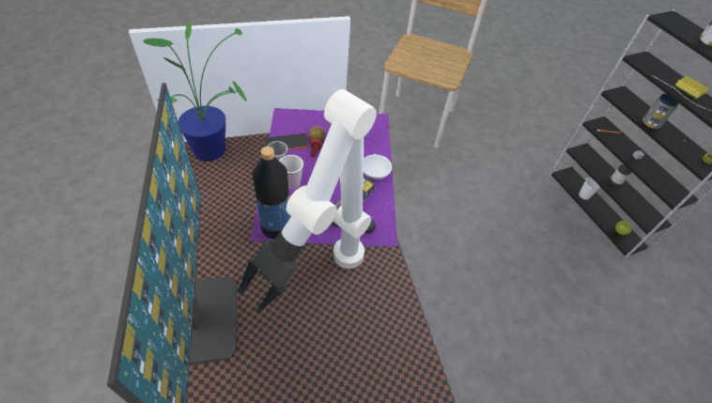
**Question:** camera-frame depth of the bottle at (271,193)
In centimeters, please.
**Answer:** That's 111.0 cm.

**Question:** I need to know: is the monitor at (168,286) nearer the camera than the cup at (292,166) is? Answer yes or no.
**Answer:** Yes

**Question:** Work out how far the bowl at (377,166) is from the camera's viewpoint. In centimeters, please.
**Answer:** Estimated at 147.1 cm.

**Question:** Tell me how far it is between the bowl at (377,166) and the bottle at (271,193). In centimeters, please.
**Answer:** Close to 46.7 cm.

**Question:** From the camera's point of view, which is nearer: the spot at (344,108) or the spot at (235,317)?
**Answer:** The spot at (344,108) is closest.

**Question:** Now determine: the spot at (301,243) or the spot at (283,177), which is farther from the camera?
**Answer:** The spot at (283,177) sits farther back.

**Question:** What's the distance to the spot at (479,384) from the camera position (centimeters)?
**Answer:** Looks like 188.0 cm.

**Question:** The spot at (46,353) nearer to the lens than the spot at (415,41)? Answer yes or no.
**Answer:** Yes

